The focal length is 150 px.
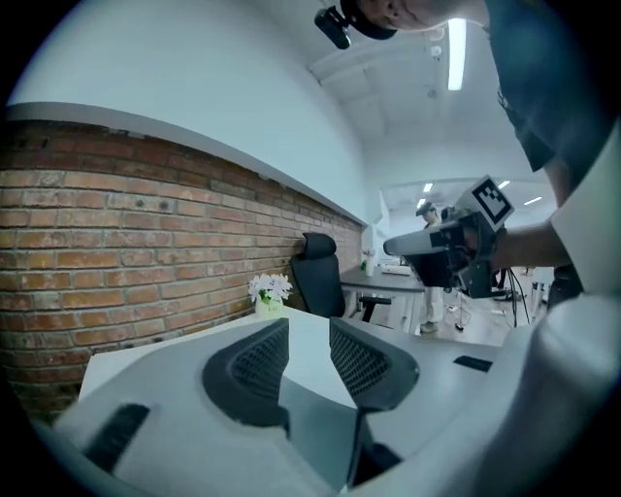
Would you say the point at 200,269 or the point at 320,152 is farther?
the point at 320,152

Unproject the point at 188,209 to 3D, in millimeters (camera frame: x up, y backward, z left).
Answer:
(143, -446, 455)

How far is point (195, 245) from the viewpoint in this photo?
0.471 m

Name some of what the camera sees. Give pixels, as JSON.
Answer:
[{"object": "strip light", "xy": [456, 49]}]

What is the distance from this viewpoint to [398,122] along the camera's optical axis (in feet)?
6.475

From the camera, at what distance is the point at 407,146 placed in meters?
1.978

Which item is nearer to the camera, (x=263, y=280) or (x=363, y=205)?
(x=263, y=280)

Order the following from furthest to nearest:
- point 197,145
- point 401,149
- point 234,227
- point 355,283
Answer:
point 401,149, point 355,283, point 234,227, point 197,145

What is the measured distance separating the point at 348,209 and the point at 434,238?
1.461 meters

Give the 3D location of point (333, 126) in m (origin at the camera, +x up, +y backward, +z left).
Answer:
(1.277, -1.275, -0.247)

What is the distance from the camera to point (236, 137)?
455 millimetres

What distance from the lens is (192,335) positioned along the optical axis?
388 millimetres

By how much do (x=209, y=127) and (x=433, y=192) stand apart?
6018 millimetres

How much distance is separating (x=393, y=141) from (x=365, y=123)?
0.621 metres

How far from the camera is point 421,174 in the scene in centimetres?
190.4

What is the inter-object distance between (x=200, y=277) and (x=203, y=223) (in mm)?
209

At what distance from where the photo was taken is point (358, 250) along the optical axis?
230.1cm

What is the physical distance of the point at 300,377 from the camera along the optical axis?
271 mm
